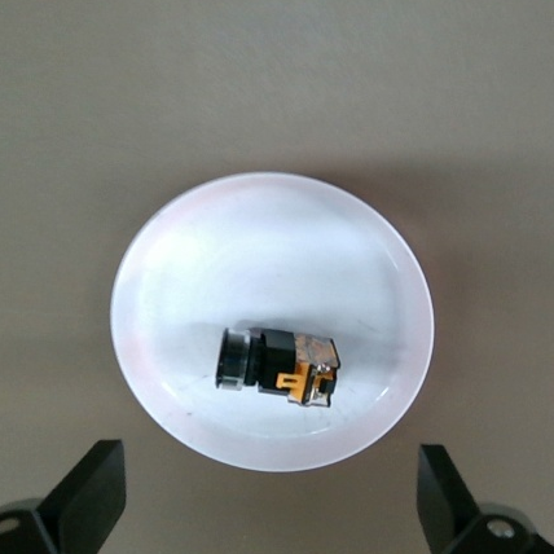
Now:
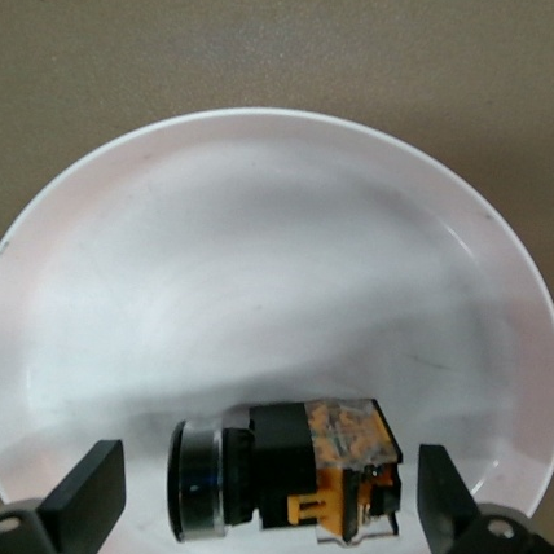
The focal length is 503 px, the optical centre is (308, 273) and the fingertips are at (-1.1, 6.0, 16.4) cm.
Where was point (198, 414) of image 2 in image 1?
[231, 328]
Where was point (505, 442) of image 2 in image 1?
[396, 377]
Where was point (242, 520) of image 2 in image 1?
[251, 383]
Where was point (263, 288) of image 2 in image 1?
[284, 265]
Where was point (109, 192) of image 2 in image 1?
[215, 198]
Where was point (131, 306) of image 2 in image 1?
[209, 260]
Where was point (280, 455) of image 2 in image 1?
[278, 352]
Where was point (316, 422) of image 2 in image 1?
[298, 342]
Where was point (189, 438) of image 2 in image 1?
[232, 336]
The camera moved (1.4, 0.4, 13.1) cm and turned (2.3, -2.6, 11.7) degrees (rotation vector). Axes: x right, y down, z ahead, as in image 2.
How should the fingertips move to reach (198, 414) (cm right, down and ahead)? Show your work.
Match in image 1: (231, 328)
Lens distortion: small
Without the rotation = (231, 328) rotated by (-2.3, 2.6, -11.7) degrees = (268, 360)
Parallax in x = 268 - 198 = 70 px
Pixels from centre = 268 - 308 = -40 px
Depth = (focal length × move right - pixels from centre × move ahead) / parallax = (503 × 1.4 - (-40) × 13.1) / 70 = (704.2 - (-524)) / 70 = 1228.2 / 70 = 17.5 cm
Right of the camera = (x - centre x) × depth / focal length = (198 - 308) × 17.5 / 503 = -3.8 cm
Down from the camera = (y - centre y) × depth / focal length = (414 - 273) × 17.5 / 503 = 4.9 cm
Offset = (right, down, depth) - fingertips = (-3.8, 4.9, 17.5) - (-1.1, 6.0, 16.4) = (-2.7, -1.1, 1.1) cm
Between the fingers? maybe
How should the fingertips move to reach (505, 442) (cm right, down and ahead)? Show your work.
Match in image 1: (396, 377)
Lens distortion: small
Without the rotation = (396, 377) rotated by (-2.3, 2.6, -11.7) degrees = (442, 376)
Parallax in y = 376 - 442 = -66 px
Pixels from centre = 376 - 273 = 103 px
Depth = (focal length × move down - pixels from centre × move ahead) / parallax = (503 × 0.4 - 103 × 13.1) / (-66) = (201.2 - 1349.3) / (-66) = -1148.1 / (-66) = 17.4 cm
Right of the camera = (x - centre x) × depth / focal length = (505 - 308) × 17.4 / 503 = 6.8 cm
Down from the camera = (y - centre y) × depth / focal length = (442 - 273) × 17.4 / 503 = 5.8 cm
Offset = (right, down, depth) - fingertips = (6.8, 5.8, 17.4) - (-1.1, 6.0, 16.4) = (7.9, -0.2, 1.0) cm
Between the fingers? no
